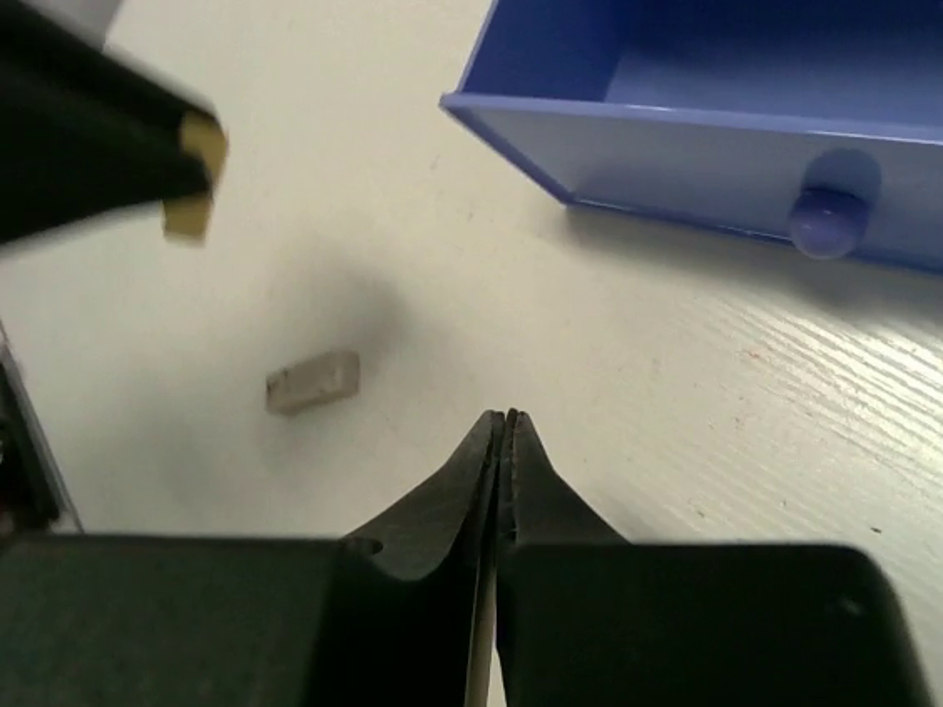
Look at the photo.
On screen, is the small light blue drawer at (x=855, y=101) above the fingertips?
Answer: Yes
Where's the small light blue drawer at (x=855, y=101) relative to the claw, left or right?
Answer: right
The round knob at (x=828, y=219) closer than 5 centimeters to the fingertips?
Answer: No
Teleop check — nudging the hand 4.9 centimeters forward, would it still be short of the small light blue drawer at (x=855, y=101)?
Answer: Yes
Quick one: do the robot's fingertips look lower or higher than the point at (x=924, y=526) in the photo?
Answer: Higher
